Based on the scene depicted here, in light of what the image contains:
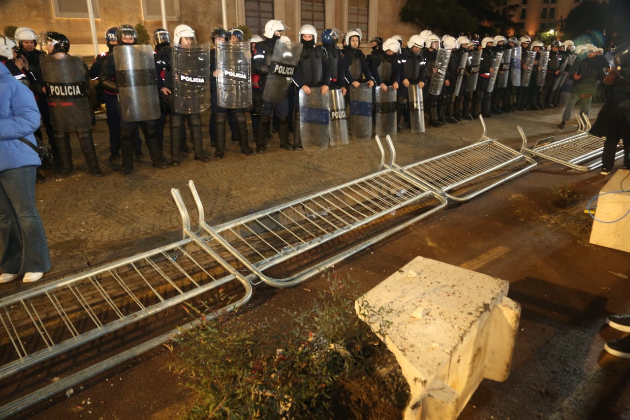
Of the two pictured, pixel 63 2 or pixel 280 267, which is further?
pixel 63 2

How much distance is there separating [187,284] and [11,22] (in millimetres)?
13214

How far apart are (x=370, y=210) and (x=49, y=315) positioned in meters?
3.05

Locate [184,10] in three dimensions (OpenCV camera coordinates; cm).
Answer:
(-439, -672, 1555)

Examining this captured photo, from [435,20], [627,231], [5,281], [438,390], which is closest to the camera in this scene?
[438,390]

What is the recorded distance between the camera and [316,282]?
3.95 meters

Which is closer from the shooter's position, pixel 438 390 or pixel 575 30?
pixel 438 390

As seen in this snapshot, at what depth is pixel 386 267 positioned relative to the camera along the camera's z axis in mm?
4242

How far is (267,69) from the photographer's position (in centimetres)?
737

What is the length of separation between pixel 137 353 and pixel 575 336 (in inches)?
117

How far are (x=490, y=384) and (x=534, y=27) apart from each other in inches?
2711

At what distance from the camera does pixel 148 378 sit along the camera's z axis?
9.31 feet

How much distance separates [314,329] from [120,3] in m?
15.0

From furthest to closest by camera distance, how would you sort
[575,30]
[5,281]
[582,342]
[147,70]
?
[575,30]
[147,70]
[5,281]
[582,342]

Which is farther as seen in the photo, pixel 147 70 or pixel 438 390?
pixel 147 70

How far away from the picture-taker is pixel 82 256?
4.21 m

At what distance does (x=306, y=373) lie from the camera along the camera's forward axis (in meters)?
2.25

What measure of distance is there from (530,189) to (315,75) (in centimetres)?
376

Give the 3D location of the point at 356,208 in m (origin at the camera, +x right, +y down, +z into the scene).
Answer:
(0.51, -0.02, 5.73)

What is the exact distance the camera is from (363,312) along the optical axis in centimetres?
237

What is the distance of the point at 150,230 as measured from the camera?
4.75 metres

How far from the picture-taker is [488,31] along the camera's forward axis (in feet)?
83.5

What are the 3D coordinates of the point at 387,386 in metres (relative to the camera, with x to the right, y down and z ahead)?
(0.33, 0.81, 2.12)
